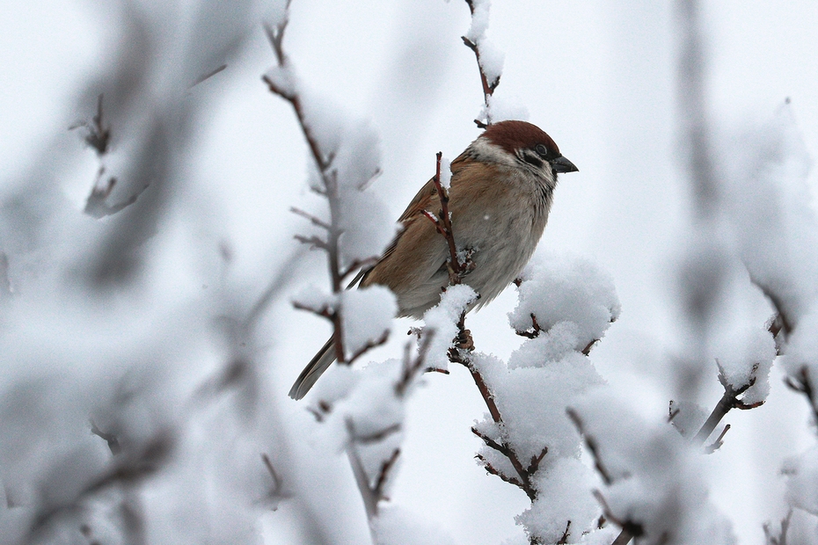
How far apart, point to point, are the brown twig at pixel (504, 446) and the bird at pixel (479, 226), in centimeters? Use a full sentence. From the brown twig at pixel (504, 446) to the bird at pixel (479, 226) it is 12.3 centimetres.
how long is the bird actually, not in the image
(Unit: centimeters) Use a full sentence. Based on the photo, the length of the bird is estimated at 14.0 centimetres.
Which one is closer up, the bird or the brown twig at pixel (504, 446)? Use a full sentence. Between the bird and the brown twig at pixel (504, 446), the lens is nearest to the brown twig.
Let's figure out how wide the bird is. (Unit: centimeters) Tell me briefly. The breadth of the bird is about 4.9 centimetres.
